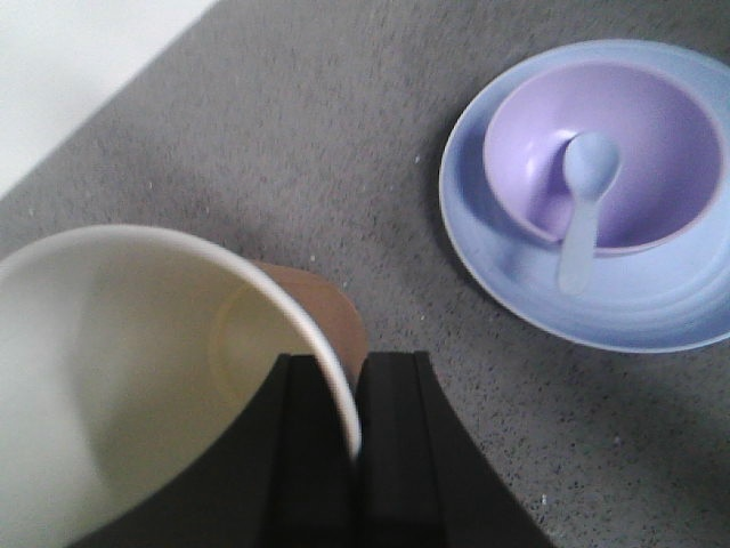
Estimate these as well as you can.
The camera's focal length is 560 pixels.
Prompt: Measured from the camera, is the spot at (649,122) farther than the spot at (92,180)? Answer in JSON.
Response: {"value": false}

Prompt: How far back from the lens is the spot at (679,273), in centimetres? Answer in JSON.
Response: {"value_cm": 36.3}

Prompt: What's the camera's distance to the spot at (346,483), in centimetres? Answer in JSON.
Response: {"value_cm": 8.0}

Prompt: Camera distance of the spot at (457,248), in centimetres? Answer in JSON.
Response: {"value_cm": 37.2}

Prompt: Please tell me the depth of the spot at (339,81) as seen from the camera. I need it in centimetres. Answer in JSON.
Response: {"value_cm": 48.3}

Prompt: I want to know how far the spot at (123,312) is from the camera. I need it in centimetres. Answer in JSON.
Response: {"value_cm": 14.7}

